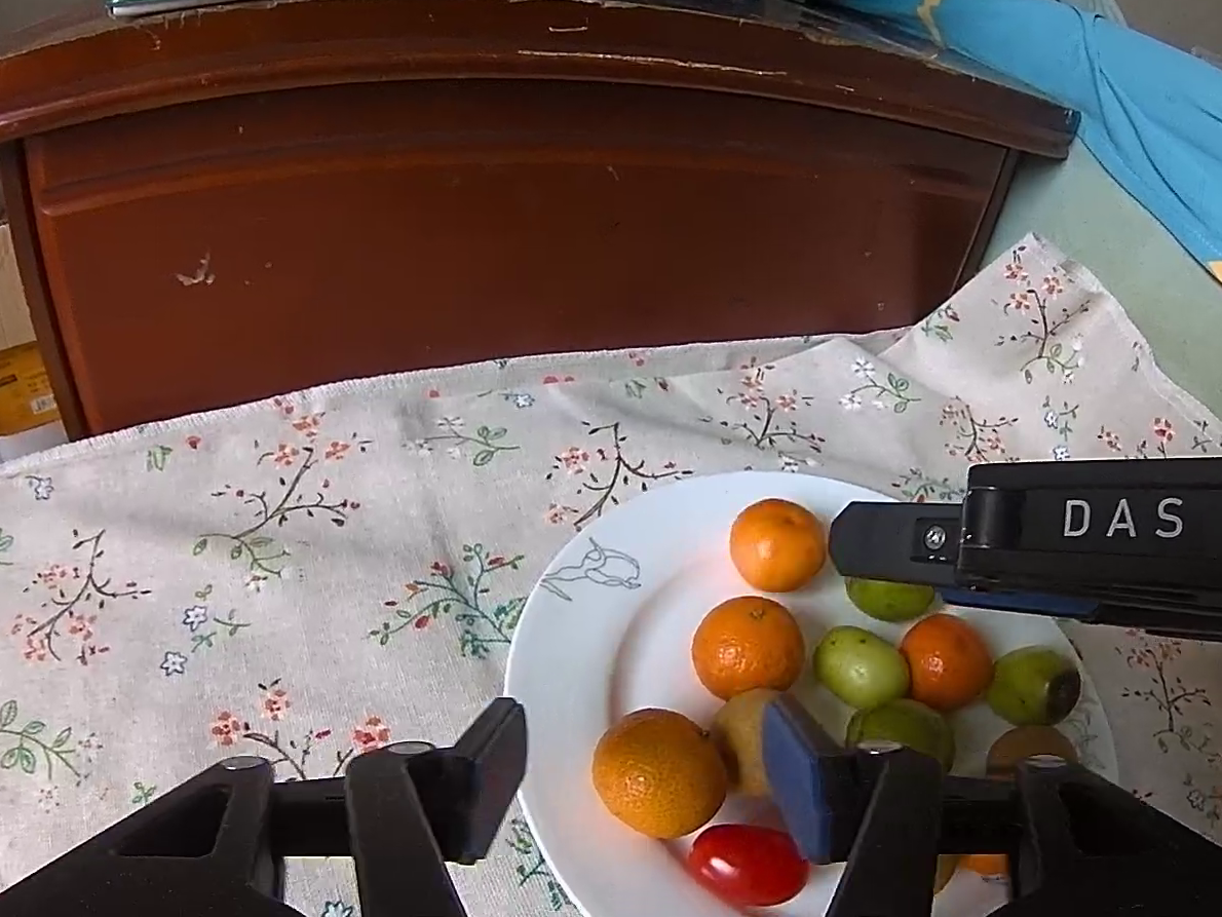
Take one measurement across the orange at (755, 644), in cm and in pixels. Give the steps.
Physical size ≈ 3.3 cm
Edge pixels: (691, 655), (802, 637)
Apparent size = sqrt((802 - 691)^2 + (655 - 637)^2) = 112 px
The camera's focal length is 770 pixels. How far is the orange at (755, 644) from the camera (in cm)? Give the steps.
Distance from the camera = focal length * physical size / apparent size = 770 * 3.3 / 112 = 22.7 cm
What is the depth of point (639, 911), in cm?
16.6
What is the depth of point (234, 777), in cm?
8.5
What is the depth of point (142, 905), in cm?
5.6
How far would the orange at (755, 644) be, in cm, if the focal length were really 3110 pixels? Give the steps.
Distance from the camera = focal length * physical size / apparent size = 3110 * 3.3 / 112 = 91.6 cm
